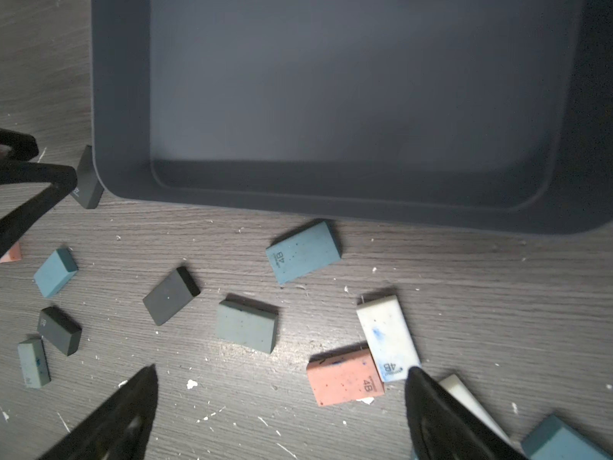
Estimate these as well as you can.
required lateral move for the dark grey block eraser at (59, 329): left
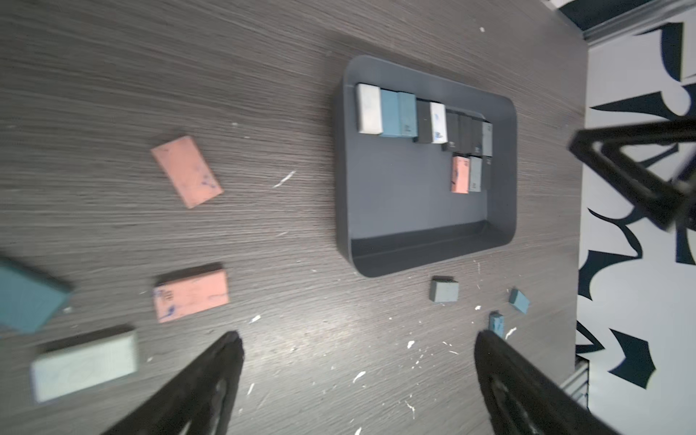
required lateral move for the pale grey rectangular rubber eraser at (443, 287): right
